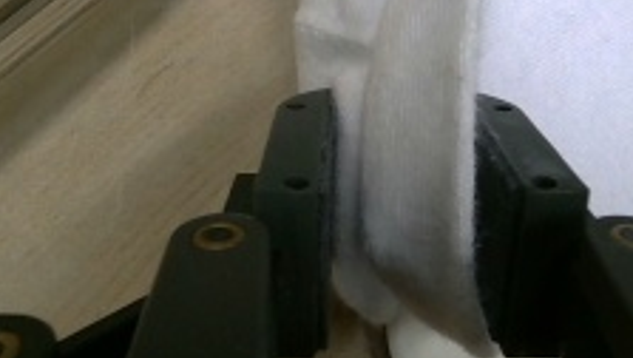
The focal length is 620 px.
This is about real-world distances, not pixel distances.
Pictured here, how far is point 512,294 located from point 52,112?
8.4 centimetres

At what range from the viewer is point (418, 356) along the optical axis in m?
0.115

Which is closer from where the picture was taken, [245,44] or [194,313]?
[194,313]

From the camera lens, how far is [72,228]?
0.111m

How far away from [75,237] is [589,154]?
93 mm

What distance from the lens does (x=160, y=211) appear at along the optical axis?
11.3 centimetres

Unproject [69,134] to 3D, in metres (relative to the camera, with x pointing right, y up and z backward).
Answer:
(-0.043, 0.008, -0.111)

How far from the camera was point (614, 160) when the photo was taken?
113 millimetres

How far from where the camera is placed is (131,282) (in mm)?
112

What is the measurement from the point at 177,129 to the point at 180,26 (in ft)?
0.063

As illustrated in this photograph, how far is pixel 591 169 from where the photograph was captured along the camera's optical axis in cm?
11.1

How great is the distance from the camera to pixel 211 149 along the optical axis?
11.5 centimetres

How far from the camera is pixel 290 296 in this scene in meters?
0.070

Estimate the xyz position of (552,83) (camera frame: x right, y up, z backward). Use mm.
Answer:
(43, 17, -109)

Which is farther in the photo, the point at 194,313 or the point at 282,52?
the point at 282,52

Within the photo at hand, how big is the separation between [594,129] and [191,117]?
0.245 ft

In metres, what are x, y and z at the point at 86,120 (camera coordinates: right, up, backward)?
(-0.041, 0.010, -0.111)

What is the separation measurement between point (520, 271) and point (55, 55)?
8.7 centimetres

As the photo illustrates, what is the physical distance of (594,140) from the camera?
111mm
